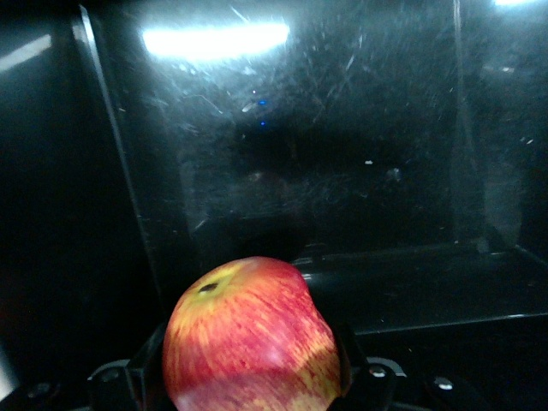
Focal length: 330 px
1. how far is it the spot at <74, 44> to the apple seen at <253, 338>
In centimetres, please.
Roughly 15.5 centimetres in a straight line.
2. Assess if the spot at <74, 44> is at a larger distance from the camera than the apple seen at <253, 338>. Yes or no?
yes
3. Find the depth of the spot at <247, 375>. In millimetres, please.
Its depth is about 104 millimetres.
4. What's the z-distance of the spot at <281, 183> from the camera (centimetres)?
About 18.8 centimetres from the camera.
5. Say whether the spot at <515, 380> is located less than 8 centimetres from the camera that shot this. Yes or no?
no
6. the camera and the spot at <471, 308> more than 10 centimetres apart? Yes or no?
yes
